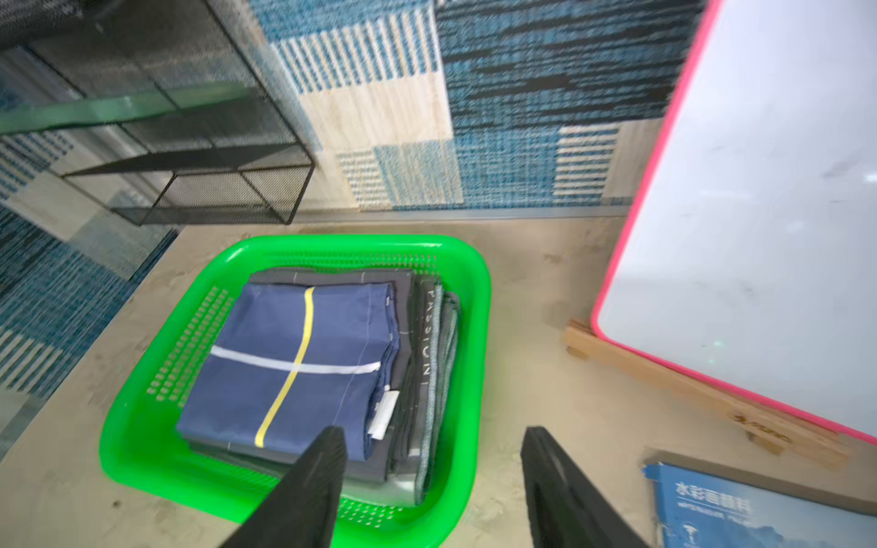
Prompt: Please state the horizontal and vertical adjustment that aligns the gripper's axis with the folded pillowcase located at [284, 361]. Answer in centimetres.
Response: To center the folded pillowcase located at [284, 361] on the tool axis, the gripper moves 16.3 cm left and 14.2 cm down.

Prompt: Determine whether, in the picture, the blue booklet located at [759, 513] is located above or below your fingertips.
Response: The blue booklet located at [759, 513] appears below the fingertips in the picture.

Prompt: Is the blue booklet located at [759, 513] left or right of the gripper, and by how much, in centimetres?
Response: 24.6 cm right.

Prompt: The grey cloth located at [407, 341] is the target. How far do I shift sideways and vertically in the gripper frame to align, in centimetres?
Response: The sideways and vertical offset from the gripper's axis to the grey cloth located at [407, 341] is 2.9 cm left and 11.4 cm down.

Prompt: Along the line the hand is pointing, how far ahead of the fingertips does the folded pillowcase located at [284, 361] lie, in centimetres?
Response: Estimated 19.4 cm.

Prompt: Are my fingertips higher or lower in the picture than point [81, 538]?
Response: In the picture, the fingertips appear higher than point [81, 538].

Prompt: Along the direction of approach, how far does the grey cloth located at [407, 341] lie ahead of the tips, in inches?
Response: The grey cloth located at [407, 341] is 7.5 in ahead.

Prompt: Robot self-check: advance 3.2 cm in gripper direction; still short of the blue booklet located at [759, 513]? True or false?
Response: True.

